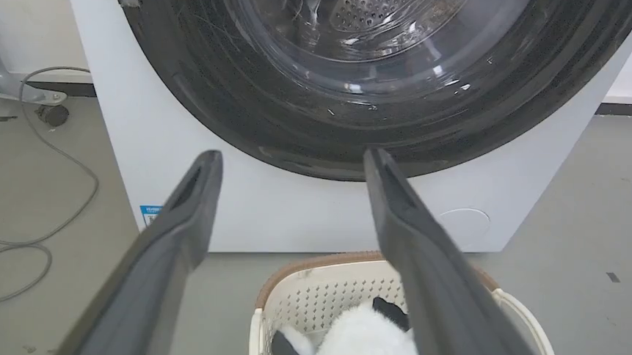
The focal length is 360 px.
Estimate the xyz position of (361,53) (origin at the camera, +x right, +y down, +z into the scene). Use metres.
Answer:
(0.054, -0.148, 0.421)

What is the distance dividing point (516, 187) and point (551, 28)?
0.248 meters

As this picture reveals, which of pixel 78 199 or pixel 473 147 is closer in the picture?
pixel 473 147

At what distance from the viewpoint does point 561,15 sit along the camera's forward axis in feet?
1.152

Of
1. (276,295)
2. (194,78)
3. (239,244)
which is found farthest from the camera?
(239,244)

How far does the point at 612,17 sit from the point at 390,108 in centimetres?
23.1

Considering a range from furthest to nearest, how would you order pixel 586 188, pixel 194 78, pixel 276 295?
1. pixel 586 188
2. pixel 276 295
3. pixel 194 78

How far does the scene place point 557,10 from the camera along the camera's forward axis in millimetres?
351

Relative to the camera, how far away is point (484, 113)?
16.05 inches

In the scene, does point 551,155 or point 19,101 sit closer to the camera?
point 551,155

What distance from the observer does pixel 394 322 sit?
1.459ft

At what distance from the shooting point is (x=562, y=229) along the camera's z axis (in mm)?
744

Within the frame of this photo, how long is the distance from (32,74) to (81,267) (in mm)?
612

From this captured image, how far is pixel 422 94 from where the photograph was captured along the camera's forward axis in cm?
42.4

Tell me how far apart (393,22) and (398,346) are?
0.367 m

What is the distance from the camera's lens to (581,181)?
858 millimetres

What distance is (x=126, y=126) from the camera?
412mm

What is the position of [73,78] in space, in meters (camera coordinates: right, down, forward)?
(-0.645, -0.260, 0.898)

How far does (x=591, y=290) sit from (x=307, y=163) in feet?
1.883

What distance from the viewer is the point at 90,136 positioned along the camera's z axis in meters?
0.825

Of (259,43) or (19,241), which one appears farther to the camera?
(19,241)

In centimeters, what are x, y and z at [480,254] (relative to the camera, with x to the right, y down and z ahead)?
(29.5, 13.9, 67.4)

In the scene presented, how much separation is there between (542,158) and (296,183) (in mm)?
339
